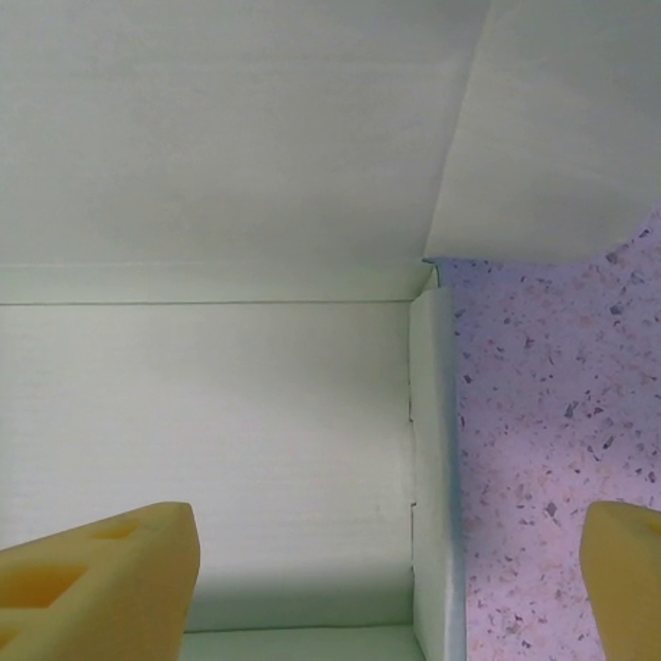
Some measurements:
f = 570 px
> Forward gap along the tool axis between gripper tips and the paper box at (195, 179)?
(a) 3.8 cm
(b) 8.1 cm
a
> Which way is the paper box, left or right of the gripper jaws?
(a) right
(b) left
b
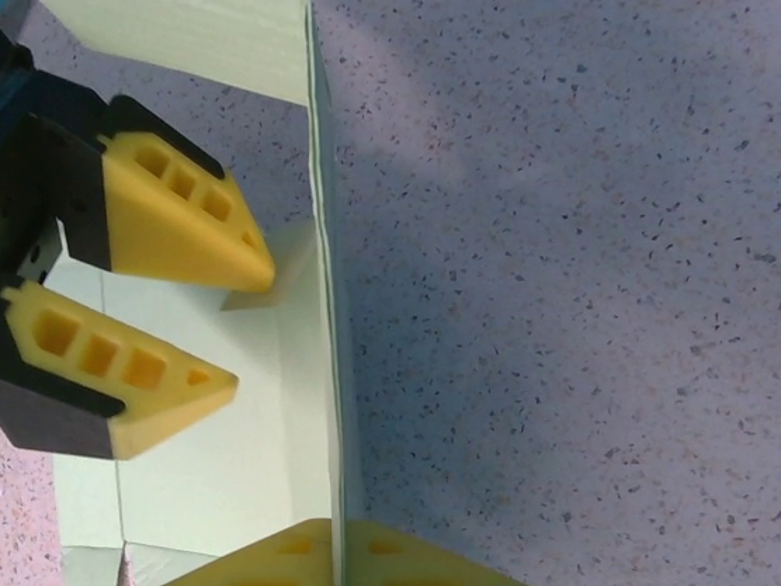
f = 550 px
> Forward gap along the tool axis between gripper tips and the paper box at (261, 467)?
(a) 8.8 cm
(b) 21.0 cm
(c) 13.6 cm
c
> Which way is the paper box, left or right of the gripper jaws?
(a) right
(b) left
b
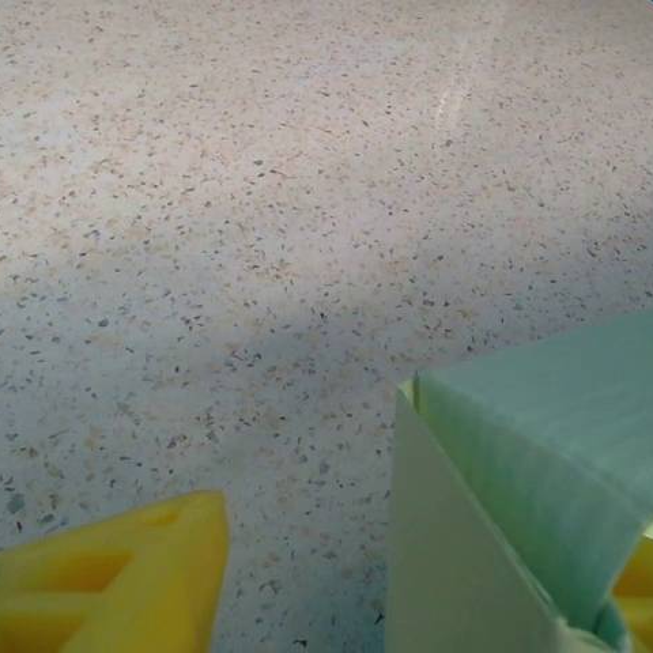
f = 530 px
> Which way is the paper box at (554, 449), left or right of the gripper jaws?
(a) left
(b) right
b
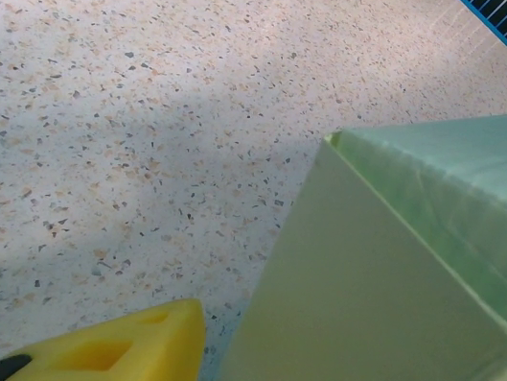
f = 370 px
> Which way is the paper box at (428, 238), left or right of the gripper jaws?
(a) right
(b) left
a
